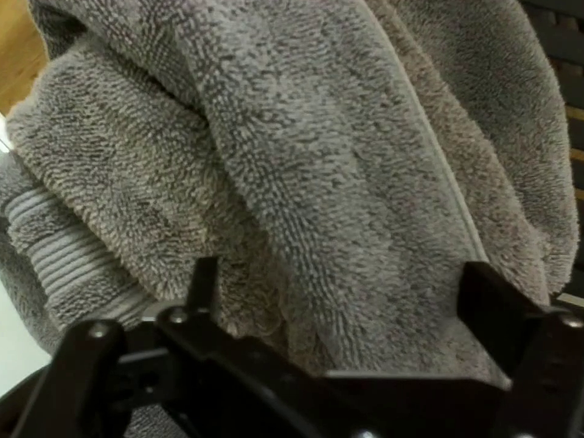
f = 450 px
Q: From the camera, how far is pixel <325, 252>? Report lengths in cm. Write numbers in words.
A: Fourteen centimetres.
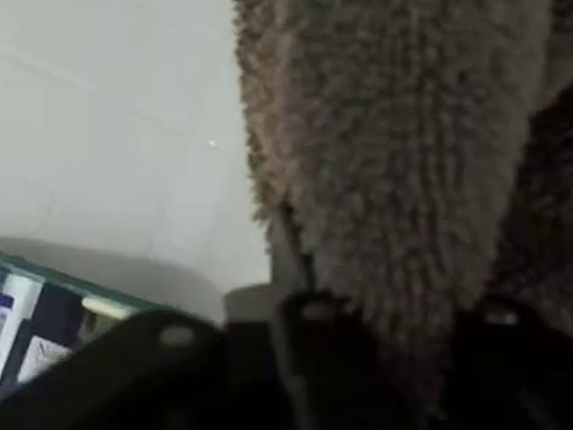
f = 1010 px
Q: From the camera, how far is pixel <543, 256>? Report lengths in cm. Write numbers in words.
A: Sixteen centimetres.
